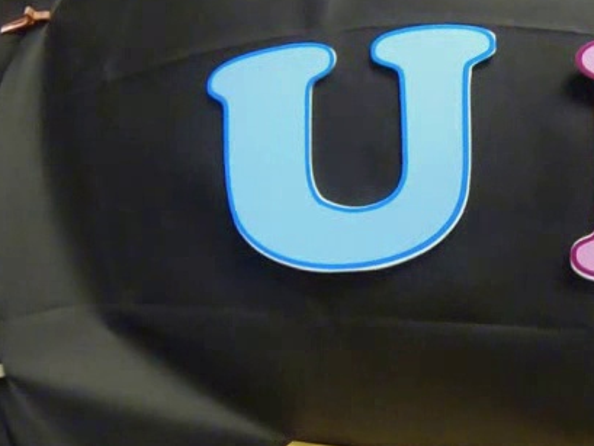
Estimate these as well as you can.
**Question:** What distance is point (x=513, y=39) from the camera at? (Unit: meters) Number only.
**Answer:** 0.430

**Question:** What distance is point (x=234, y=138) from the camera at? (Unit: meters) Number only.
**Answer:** 0.580

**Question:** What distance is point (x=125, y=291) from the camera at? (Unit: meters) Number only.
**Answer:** 0.712

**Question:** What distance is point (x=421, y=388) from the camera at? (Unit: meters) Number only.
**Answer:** 0.533

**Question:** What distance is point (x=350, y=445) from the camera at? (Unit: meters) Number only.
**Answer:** 0.613

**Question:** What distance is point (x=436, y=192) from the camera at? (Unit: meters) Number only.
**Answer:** 0.477

